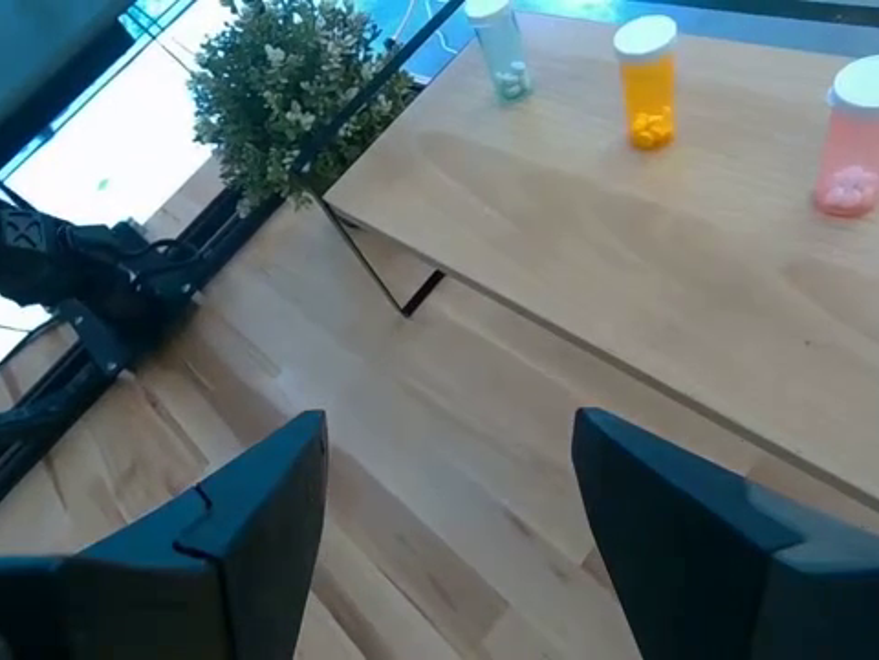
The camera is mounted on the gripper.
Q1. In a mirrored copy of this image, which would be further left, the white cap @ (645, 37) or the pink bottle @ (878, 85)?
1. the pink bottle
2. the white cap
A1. 1.

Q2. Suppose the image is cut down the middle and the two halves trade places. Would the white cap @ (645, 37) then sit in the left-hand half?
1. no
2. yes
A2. 2.

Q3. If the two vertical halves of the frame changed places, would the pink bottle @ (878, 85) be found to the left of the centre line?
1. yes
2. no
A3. 1.

